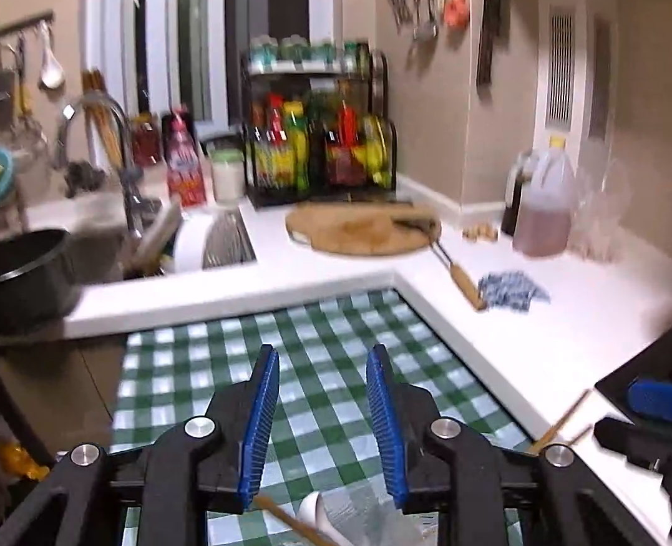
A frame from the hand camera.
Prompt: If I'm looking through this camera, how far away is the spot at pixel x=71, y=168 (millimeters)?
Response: About 752 mm

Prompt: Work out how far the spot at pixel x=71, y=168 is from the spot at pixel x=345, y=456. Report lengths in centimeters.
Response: About 87.6 cm

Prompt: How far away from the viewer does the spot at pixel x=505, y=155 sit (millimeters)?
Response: About 799 mm

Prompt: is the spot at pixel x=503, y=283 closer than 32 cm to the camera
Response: No

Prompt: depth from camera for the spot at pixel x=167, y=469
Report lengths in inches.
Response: About 2.5 in

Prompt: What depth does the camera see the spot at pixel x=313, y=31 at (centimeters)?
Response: About 103.4 cm

